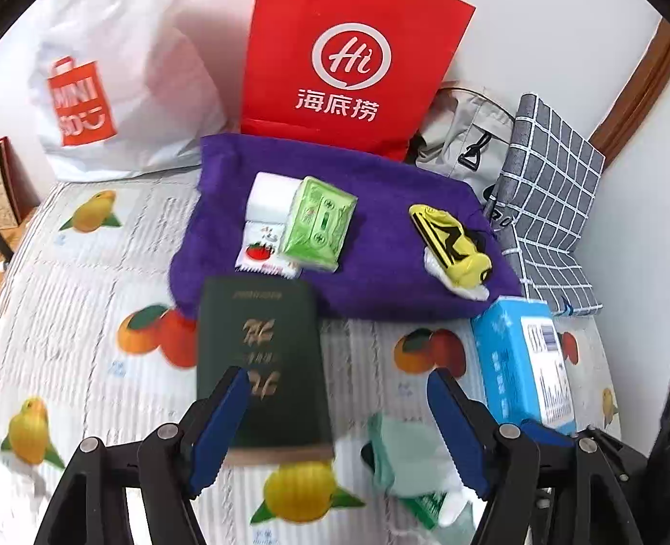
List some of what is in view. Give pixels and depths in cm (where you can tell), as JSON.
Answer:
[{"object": "blue tissue pack", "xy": [522, 360], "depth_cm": 21.8}, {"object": "white plastic bag", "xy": [117, 83]}, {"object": "grey bag", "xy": [469, 136], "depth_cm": 36.4}, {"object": "grey checked cloth", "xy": [551, 194], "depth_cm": 35.4}, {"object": "dark green tissue pack", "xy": [261, 345], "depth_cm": 16.6}, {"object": "purple towel", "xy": [382, 267], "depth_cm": 29.9}]

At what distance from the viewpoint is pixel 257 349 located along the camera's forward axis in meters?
0.164

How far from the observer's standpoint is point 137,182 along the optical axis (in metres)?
0.283

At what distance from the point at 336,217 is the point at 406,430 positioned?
0.618 ft

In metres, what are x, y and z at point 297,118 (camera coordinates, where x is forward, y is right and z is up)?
(0.323, -0.045, 0.187)

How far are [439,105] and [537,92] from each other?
24.9cm

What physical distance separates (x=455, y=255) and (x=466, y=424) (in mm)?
239

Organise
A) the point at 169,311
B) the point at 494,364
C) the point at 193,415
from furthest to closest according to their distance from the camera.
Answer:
the point at 494,364
the point at 169,311
the point at 193,415

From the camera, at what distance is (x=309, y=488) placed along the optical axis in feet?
0.572

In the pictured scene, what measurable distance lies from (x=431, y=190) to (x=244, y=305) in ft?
1.020

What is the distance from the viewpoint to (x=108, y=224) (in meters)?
0.245

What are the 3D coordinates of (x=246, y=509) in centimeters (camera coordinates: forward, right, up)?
(15.3, -6.4, -16.6)

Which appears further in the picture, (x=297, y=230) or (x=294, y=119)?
(x=294, y=119)

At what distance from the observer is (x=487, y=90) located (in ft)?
1.011

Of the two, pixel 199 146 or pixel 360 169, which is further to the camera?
pixel 360 169

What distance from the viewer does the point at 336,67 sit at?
269 millimetres

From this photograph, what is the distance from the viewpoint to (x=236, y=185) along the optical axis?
0.932 feet

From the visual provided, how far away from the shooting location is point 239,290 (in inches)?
7.18
